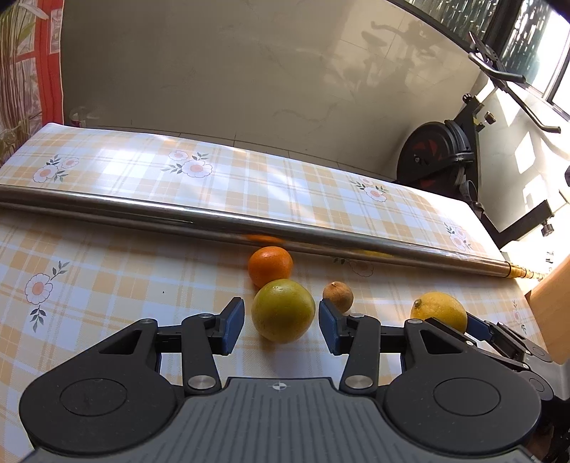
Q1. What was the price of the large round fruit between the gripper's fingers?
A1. The price of the fruit cannot be determined from the photo.

Q2. What is the Euclidean distance between pixel column 176, row 323 and the yellow-green citrus at column 283, row 315?
A2. 8.4 cm

Q3. how far away is the yellow-green citrus at column 283, row 315 from the camera in this shot
A3. 18.3 cm

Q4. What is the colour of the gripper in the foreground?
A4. Black

Q5. Work out how far the checked counter at column 106, row 256 is from pixel column 404, row 140.
A5. 168.6 cm

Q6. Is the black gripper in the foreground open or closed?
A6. The black gripper is open, with its fingers spread apart.

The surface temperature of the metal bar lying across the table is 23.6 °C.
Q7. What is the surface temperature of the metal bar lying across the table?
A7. 23.6 °C

Q8. How far is pixel column 377, row 217 from me, looking through this camera?
A8. 36.5 cm

